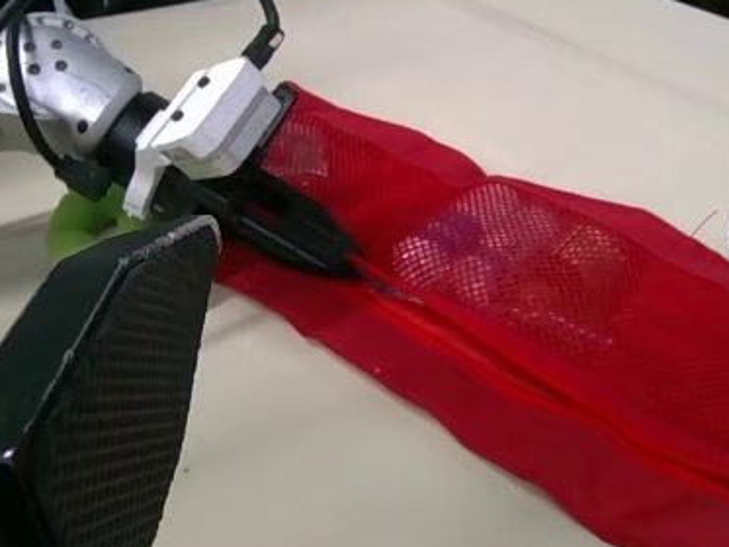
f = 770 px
the surface at <602, 94> camera distance = 54.5 centimeters
the surface at <428, 307> camera distance = 35.4 centimeters
the surface at <22, 96> camera distance = 33.4 centimeters
the surface at <40, 34> camera distance = 34.9 centimeters
the surface at <10, 20> camera distance = 32.7 centimeters
the surface at <106, 333> camera distance = 7.0 centimeters
